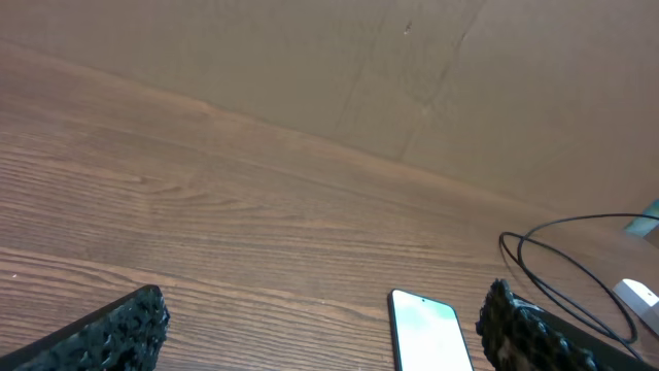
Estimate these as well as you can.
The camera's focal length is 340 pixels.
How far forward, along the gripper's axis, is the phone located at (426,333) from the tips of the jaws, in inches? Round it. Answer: 6 inches.
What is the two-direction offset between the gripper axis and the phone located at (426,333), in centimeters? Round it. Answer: Right by 9 centimeters and down by 19 centimeters.
